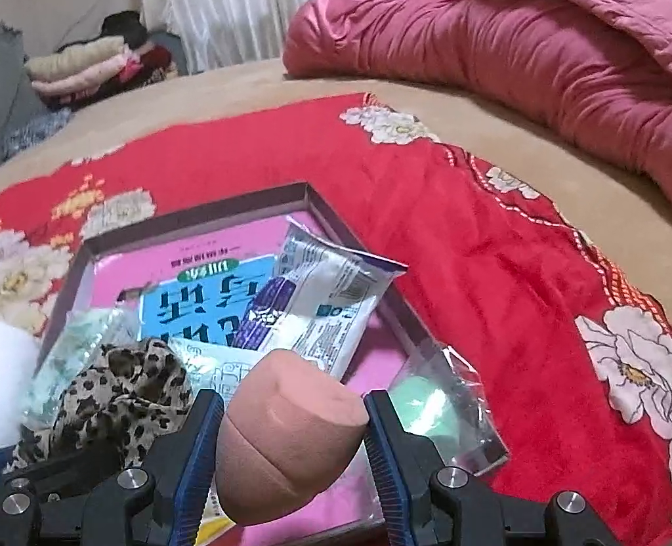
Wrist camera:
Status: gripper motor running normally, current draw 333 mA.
Prompt: Could you check which is nearer to the camera, the pink sponge located at x=290, y=436 or the bagged green sponge located at x=424, y=409?
Response: the pink sponge

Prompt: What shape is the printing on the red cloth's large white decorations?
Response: Flower-shaped

Prompt: I need to know which is nearer the camera, the point at x=358, y=504 or the point at x=285, y=392.
Response: the point at x=285, y=392

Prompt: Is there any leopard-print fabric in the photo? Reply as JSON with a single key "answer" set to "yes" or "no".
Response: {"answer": "yes"}

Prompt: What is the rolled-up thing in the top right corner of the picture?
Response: A pink quilt

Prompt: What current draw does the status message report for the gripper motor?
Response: The reported current draw is 333 mA.

